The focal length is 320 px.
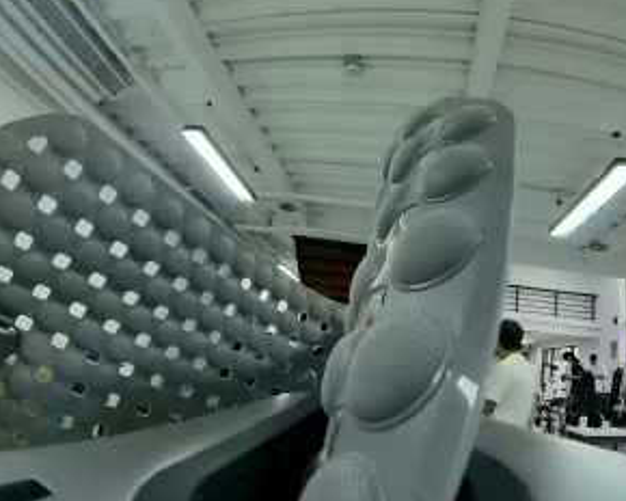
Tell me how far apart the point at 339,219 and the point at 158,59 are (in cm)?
256.7

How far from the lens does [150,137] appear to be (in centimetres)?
300.3

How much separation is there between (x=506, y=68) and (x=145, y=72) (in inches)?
91.42

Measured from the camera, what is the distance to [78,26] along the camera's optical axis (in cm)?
155.4

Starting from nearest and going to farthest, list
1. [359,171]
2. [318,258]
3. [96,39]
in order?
1. [96,39]
2. [359,171]
3. [318,258]

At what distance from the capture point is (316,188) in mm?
3363

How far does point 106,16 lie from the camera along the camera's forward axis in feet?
5.295

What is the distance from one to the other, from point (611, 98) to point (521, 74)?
1.904 feet

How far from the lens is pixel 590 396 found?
10.750 ft

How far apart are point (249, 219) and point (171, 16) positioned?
2867 mm

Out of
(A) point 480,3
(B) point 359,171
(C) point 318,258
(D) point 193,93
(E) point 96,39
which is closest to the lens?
(A) point 480,3

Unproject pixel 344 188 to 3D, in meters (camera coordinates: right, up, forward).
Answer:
(0.310, 0.616, 3.216)

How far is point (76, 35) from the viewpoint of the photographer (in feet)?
5.203

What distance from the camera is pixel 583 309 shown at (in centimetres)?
561.7

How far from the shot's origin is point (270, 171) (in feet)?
9.601

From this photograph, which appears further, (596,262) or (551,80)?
(596,262)

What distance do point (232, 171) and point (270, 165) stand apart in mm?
376

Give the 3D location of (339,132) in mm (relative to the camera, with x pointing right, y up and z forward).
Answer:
(196, 887, 2357)

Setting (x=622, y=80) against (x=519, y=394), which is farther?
(x=519, y=394)

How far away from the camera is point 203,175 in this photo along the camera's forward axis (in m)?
3.557

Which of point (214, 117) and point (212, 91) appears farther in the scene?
point (214, 117)

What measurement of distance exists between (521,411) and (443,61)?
2.164 m

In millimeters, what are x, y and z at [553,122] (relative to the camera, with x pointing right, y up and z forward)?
(1484, 789, 1620)
